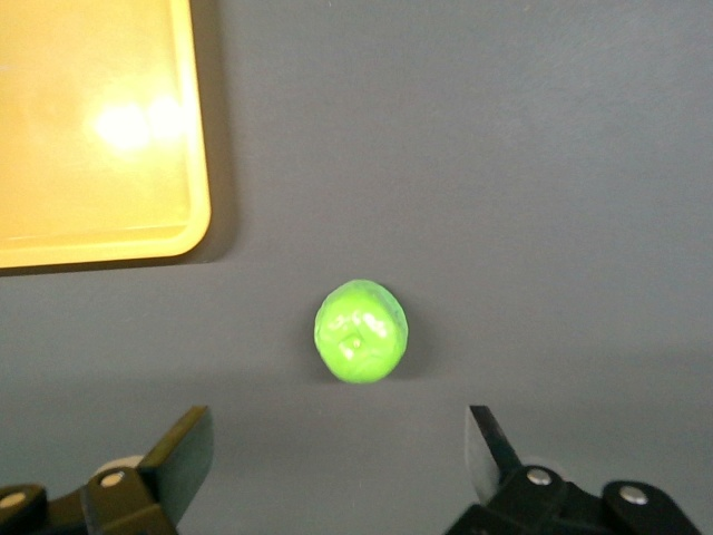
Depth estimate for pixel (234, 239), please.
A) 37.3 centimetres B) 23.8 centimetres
A
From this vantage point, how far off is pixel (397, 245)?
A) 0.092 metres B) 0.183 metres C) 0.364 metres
C
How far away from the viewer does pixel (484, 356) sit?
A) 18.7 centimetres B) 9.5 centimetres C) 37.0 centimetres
C
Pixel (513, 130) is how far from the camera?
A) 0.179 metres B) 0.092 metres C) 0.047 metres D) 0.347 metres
D
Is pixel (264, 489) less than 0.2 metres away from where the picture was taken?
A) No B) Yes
A
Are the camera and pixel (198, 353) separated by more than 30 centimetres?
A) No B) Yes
B
